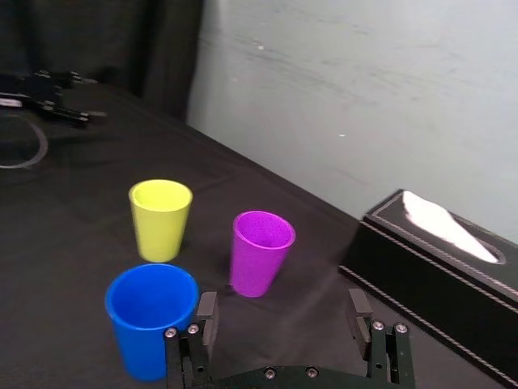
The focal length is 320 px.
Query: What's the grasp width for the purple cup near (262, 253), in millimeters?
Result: 57 millimeters
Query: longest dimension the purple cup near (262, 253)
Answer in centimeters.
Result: 9.6 centimeters
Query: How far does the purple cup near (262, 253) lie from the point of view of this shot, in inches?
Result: 12.3 inches
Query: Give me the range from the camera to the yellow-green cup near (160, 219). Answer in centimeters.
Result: 33.1 centimeters
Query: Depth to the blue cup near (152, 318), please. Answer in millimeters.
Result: 290 millimeters
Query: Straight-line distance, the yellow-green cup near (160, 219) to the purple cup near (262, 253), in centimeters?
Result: 11.2 centimeters
